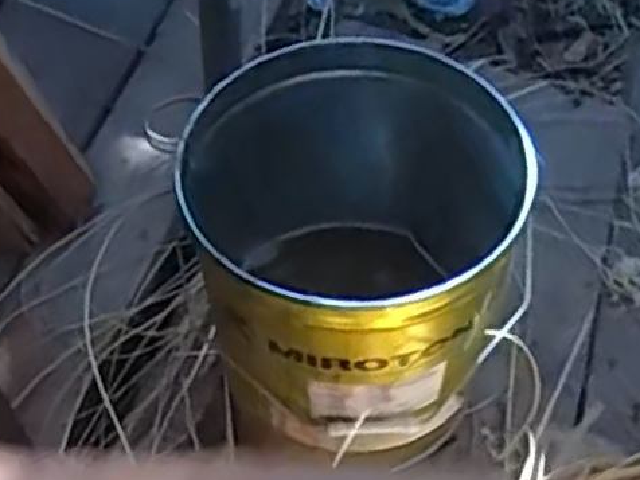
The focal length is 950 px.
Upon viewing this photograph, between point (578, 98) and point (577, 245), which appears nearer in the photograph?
point (577, 245)

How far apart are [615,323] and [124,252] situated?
0.583 meters

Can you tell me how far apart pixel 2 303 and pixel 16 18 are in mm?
514

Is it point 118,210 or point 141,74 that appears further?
point 141,74

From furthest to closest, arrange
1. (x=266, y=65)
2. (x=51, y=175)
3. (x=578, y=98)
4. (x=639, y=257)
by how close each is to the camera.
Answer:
(x=578, y=98), (x=639, y=257), (x=51, y=175), (x=266, y=65)

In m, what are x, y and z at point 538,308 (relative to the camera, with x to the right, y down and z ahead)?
(0.252, 0.079, 1.112)

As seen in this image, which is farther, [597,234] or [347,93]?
[597,234]

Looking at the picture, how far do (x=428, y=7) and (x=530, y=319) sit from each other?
802 millimetres

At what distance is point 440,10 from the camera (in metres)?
1.724

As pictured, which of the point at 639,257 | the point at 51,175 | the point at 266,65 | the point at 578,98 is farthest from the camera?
the point at 578,98

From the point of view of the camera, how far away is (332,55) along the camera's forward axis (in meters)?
0.883

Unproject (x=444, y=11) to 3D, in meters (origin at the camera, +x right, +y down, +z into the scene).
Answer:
(0.222, -0.410, 1.720)

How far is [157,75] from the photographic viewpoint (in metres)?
1.295

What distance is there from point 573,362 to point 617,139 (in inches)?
14.67

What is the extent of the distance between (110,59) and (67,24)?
0.300 feet

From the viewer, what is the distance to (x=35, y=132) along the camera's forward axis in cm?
97.7

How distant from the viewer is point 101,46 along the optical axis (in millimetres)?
1392

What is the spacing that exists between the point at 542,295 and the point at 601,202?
16.1 cm

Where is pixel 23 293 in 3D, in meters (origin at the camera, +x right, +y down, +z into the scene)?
(-0.352, 0.064, 1.105)

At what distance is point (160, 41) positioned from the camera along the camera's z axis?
136.6cm

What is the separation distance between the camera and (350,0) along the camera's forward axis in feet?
5.616

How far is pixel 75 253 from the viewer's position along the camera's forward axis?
115.1cm

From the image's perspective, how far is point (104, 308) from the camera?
43.48 inches
